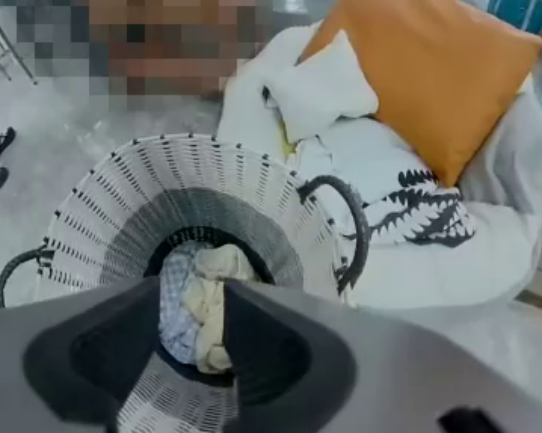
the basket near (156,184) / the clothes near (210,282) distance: 252 mm
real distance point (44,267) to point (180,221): 307 mm
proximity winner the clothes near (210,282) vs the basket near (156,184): the basket
